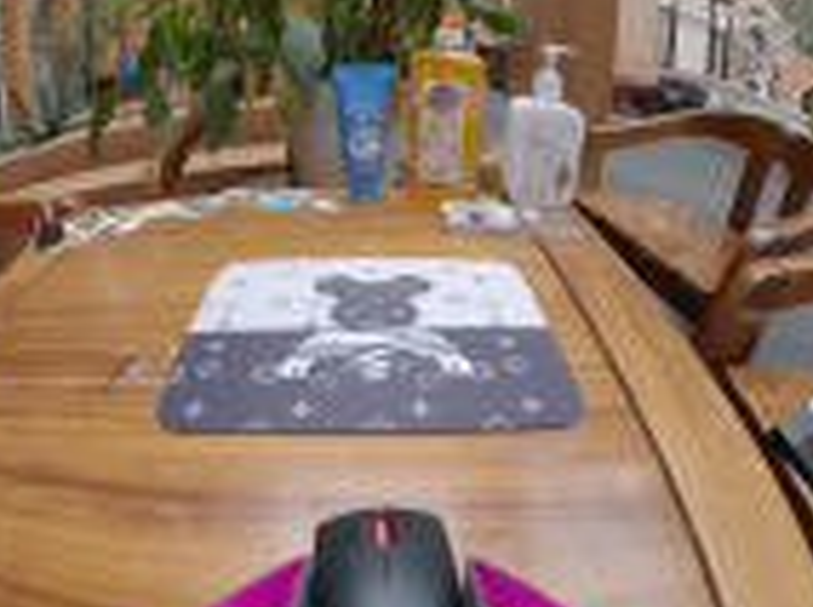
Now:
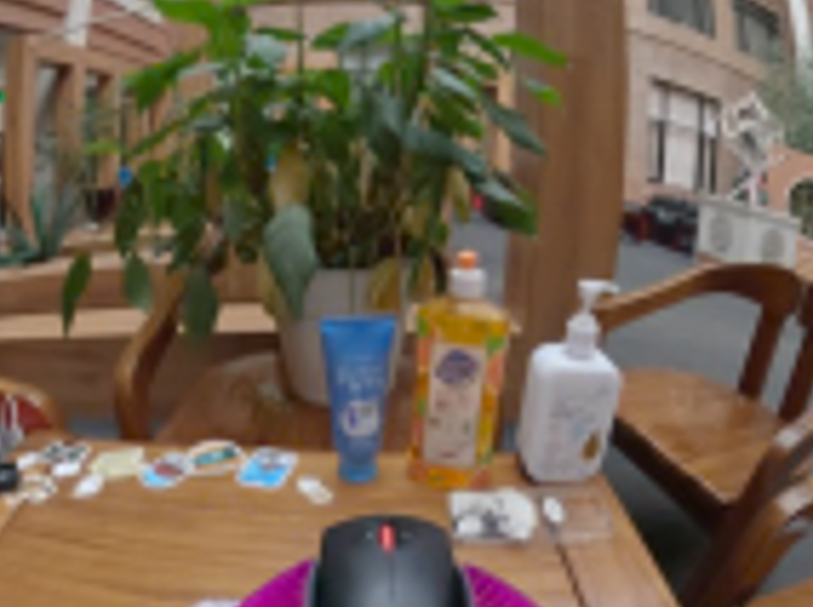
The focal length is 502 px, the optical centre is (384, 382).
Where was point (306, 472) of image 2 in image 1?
[320, 197]
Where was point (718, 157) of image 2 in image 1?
[730, 50]
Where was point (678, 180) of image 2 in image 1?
[689, 66]
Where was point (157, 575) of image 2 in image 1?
[191, 258]
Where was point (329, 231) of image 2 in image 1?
[336, 49]
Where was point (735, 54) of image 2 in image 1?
out of view
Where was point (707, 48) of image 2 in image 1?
out of view
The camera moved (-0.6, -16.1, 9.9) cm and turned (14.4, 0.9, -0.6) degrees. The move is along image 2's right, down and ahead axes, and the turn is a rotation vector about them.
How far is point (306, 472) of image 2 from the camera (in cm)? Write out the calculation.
Same point in image 1: (320, 197)
Lens distortion: too large to triangulate
Depth ~ 49.4 cm
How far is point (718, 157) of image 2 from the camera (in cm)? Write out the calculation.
Same point in image 1: (730, 50)
Lens distortion: too large to triangulate
Depth ~ 577.2 cm
